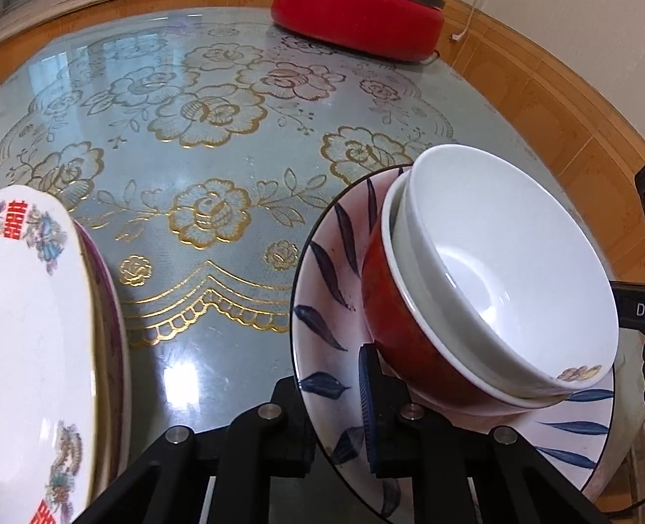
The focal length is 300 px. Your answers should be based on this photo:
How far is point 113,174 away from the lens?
0.182 m

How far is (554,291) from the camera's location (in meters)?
0.119

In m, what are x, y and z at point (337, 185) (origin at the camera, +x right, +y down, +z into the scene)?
(0.011, -0.057, 0.221)

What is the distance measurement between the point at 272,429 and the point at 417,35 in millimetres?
541

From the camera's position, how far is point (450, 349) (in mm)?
81

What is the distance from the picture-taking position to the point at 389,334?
0.098 m

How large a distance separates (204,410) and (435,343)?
0.107 m

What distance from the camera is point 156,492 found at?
4.3 centimetres

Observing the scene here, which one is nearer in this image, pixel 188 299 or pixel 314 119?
pixel 188 299

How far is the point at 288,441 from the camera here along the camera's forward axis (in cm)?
6.7

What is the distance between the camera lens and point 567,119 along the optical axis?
77.1 cm

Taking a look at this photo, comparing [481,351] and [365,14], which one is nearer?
[481,351]

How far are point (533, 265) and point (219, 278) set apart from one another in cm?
16.7

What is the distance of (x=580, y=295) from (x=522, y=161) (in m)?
0.330

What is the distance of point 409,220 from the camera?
0.294 ft

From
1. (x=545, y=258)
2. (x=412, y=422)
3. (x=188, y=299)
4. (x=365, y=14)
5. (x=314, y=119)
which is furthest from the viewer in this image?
(x=365, y=14)

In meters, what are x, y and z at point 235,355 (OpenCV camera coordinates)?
(-0.043, 0.046, 0.141)

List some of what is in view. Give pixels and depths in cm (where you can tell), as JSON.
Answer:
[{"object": "red bowl", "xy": [394, 347], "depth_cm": 9.8}, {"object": "red lidded electric pan", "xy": [359, 10], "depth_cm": 33.7}, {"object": "white bowl", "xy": [502, 263], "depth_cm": 13.7}, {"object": "round glass-topped table", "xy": [206, 74]}]
